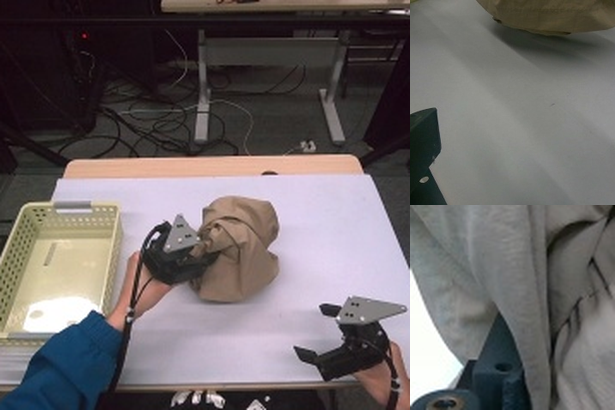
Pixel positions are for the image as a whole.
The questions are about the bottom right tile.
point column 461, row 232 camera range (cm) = 9.1
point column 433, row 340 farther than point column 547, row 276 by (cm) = 20.2
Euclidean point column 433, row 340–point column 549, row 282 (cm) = 21.2
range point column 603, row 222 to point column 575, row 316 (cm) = 1.9
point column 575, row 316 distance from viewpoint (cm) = 8.5
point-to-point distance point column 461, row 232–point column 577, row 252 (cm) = 2.4
